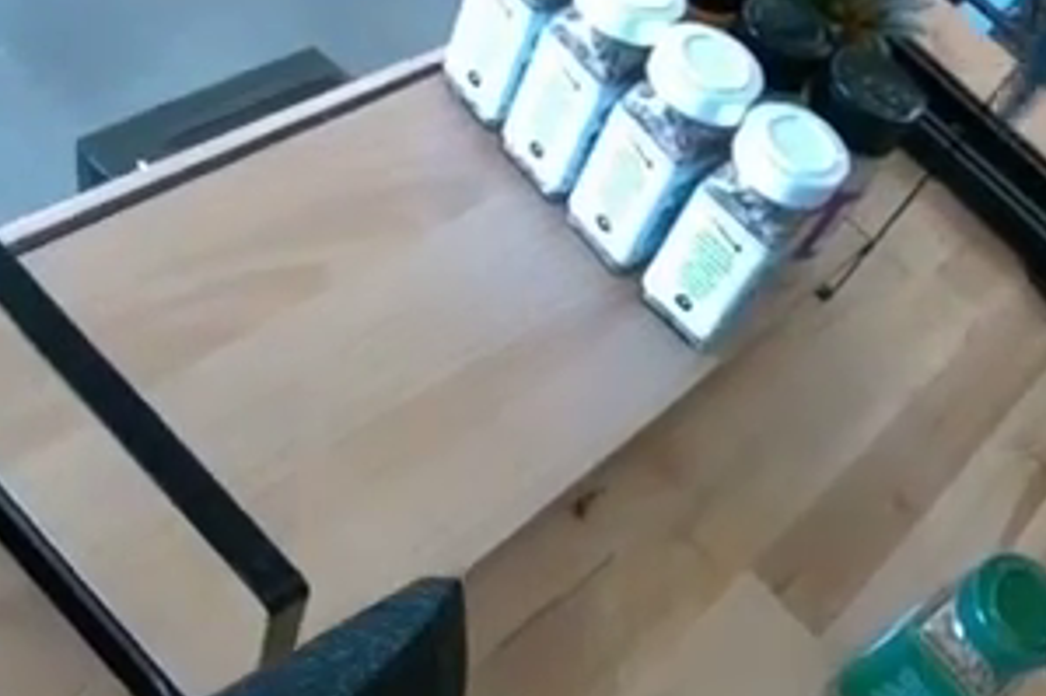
Prompt: Is the lid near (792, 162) under 3 in wide?
Response: Yes

Prompt: In this wrist photo, which way must the lid be shifted sideways to sit at the horizontal centre?
Response: Left

